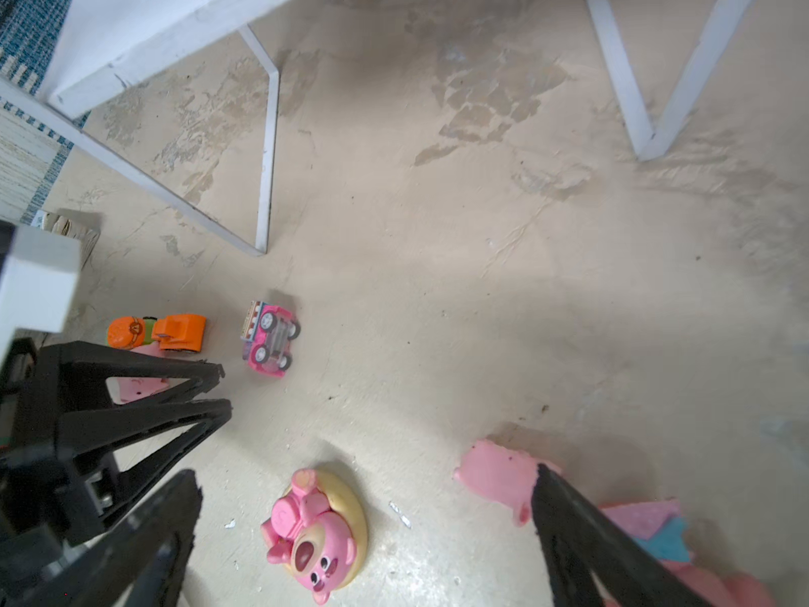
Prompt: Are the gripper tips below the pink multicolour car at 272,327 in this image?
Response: yes

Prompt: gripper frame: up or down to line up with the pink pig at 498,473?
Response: down

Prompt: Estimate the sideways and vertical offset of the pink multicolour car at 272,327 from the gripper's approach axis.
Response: 2.6 inches left and 1.7 inches down

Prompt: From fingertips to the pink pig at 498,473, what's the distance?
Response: 3.9 inches

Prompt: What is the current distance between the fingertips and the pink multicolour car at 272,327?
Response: 6.9 inches

